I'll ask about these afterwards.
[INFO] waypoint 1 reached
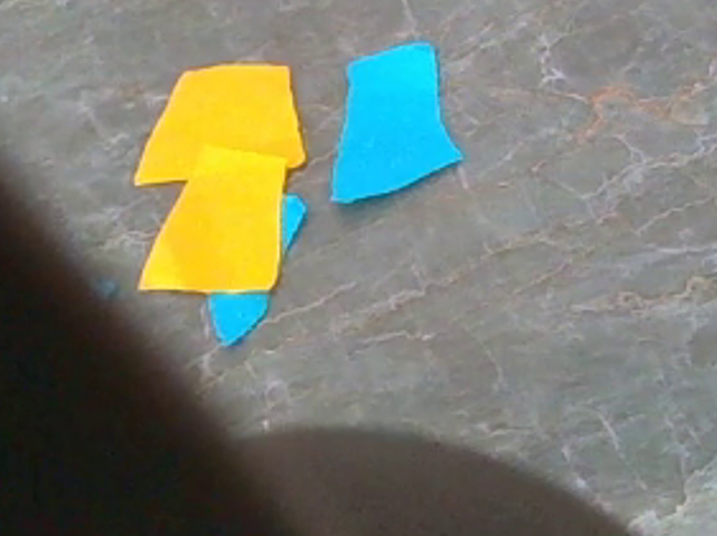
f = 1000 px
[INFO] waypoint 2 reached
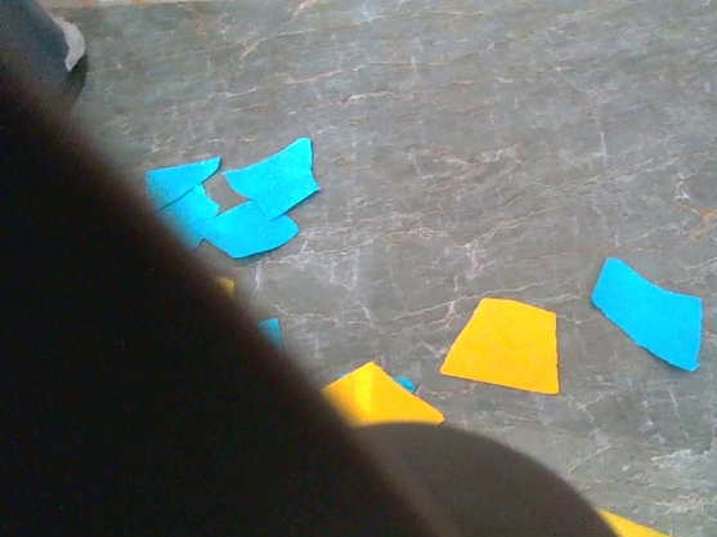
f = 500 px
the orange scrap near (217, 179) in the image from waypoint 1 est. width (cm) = 4.5
